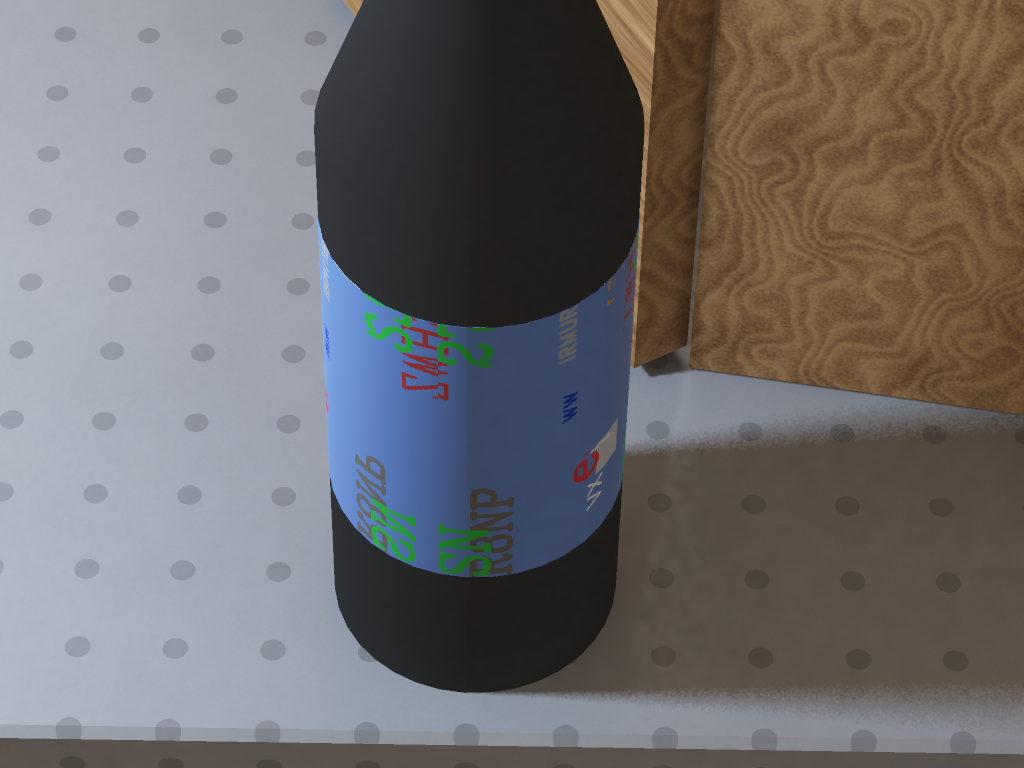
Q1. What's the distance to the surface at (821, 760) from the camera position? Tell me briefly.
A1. Somewhere near 68.2 cm.

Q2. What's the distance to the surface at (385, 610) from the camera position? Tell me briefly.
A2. Somewhere near 67.3 cm.

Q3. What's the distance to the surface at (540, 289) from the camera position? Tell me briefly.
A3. Somewhere near 59.2 cm.

